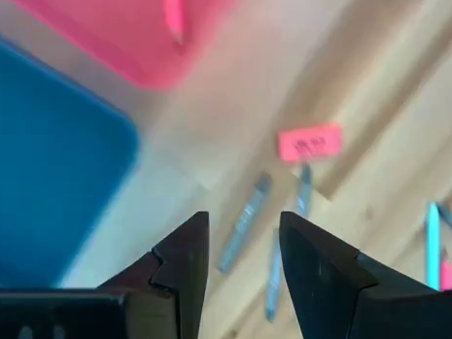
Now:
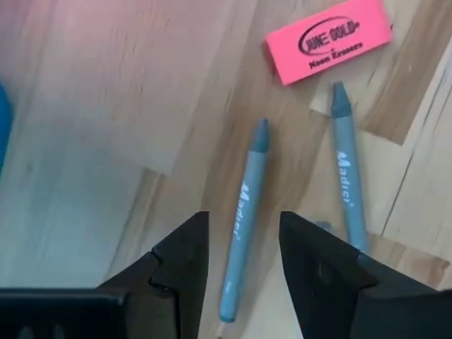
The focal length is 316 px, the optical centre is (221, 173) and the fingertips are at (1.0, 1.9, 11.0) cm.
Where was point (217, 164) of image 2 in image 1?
[236, 191]
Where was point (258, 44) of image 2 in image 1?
[274, 134]
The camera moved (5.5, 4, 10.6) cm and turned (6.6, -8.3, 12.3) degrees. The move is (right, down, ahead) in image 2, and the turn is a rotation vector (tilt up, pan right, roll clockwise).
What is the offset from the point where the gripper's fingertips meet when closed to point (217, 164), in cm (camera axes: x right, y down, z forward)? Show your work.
In image 1: (236, 191)
Lens distortion: small
With the camera's turn undone = (236, 191) rotated by (-6.6, 8.3, -12.3) degrees = (290, 220)
Parallax in x = 290 − 217 = 73 px
Pixels from centre = 290 − 221 = 69 px
Depth = (focal length × move right − pixels from centre × move ahead) ÷ parallax = (316 × 5.5 − 69 × 10.6) ÷ 73 = (1738 − 731.4) ÷ 73 = 1006.6 ÷ 73 = 13.8 cm
Right of the camera = (x − centre x) × depth ÷ focal length = (217 − 221) × 13.8 ÷ 316 = -0.2 cm
Down from the camera = (y − centre y) × depth ÷ focal length = (164 − 173) × 13.8 ÷ 316 = -0.4 cm
From the fingertips = (right, down, depth) − fingertips = (-0.2, -0.4, 13.8) − (1.0, 1.9, 11.0) = (-1.2, -2.3, 2.8) cm
Between the fingers? no
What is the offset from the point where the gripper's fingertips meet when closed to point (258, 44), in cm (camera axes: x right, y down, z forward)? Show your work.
In image 1: (274, 134)
Lens distortion: small
With the camera's turn undone = (274, 134) rotated by (-6.6, 8.3, -12.3) degrees = (316, 154)
Parallax in y = 154 − 44 = 110 px
Pixels from centre = 154 − 173 = -19 px
Depth = (focal length × move down − pixels from centre × move ahead) ÷ parallax = (316 × 4 − (-19) × 10.6) ÷ 110 = (1264 − (-201.4)) ÷ 110 = 1465.4 ÷ 110 = 13.3 cm
Right of the camera = (x − centre x) × depth ÷ focal length = (258 − 221) × 13.3 ÷ 316 = 1.6 cm
Down from the camera = (y − centre y) × depth ÷ focal length = (44 − 173) × 13.3 ÷ 316 = -5.4 cm
From the fingertips = (right, down, depth) − fingertips = (1.6, -5.4, 13.3) − (1.0, 1.9, 11.0) = (0.6, -7.3, 2.3) cm
Between the fingers? no
